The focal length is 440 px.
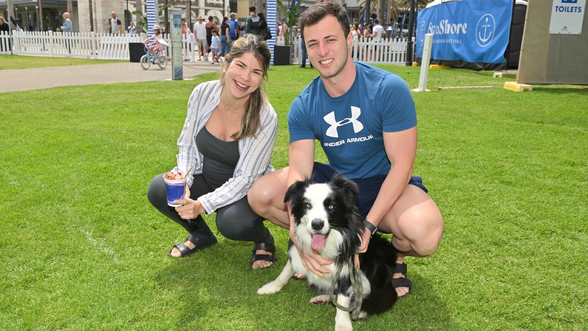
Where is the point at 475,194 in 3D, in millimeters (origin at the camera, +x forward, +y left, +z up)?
(4551, -1896, -304)

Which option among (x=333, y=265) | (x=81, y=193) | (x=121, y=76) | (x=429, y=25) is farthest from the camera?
(x=429, y=25)

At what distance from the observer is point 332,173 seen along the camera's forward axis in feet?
10.4

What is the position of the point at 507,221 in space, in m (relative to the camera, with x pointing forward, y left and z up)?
(3.97, -1.94, -0.51)

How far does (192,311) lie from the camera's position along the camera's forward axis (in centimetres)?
276

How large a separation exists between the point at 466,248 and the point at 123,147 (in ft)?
14.9

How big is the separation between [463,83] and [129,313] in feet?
38.3

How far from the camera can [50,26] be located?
56.2 m

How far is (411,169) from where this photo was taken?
106 inches

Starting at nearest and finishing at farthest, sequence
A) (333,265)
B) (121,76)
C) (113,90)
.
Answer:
1. (333,265)
2. (113,90)
3. (121,76)

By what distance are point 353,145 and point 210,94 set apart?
1189 millimetres

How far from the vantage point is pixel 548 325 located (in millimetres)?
2611

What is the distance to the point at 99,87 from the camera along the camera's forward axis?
36.0 feet

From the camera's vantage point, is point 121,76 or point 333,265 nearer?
point 333,265

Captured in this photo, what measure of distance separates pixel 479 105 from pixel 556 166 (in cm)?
375

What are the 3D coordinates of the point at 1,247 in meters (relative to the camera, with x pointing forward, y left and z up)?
(3.43, 2.30, -0.64)

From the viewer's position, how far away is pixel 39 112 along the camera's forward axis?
779 centimetres

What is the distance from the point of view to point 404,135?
267 centimetres

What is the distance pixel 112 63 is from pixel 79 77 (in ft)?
21.2

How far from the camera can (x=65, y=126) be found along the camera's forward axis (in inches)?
271

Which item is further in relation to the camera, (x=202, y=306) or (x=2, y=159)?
(x=2, y=159)

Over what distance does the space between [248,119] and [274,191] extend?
0.56 meters

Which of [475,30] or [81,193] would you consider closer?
[81,193]
